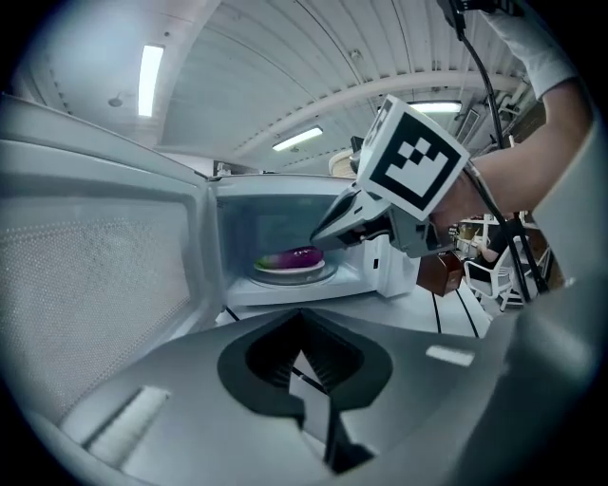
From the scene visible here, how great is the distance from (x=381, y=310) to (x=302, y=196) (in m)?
0.26

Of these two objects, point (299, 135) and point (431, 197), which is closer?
point (431, 197)

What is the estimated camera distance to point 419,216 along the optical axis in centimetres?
9.0

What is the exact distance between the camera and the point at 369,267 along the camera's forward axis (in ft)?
0.91

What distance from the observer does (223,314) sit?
243 millimetres

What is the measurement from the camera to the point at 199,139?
87.27 inches

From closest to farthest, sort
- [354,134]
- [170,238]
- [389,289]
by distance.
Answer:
[170,238] < [389,289] < [354,134]

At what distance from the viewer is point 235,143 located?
277.2 centimetres

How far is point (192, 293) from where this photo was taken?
0.16 m

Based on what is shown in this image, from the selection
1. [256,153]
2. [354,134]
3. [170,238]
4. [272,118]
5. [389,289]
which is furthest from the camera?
[256,153]

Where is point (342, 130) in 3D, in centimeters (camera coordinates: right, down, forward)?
(89.4, -242.3, 263.6)

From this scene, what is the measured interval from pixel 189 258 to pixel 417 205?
0.25 m

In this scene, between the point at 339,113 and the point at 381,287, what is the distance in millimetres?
3075

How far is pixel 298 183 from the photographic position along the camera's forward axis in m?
0.23

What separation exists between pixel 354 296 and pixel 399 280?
10.2 centimetres

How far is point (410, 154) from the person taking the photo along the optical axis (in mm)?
69

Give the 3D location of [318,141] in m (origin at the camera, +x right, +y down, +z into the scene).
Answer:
(0.413, -2.410, 3.084)

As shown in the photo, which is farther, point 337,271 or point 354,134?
point 354,134

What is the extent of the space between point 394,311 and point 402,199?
0.25 metres

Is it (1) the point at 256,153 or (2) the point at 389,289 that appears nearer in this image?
(2) the point at 389,289

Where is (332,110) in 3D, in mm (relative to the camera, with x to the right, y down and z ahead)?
(555, -2318, 2004)

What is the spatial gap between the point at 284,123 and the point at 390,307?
3207 millimetres

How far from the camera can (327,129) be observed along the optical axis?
259.7cm
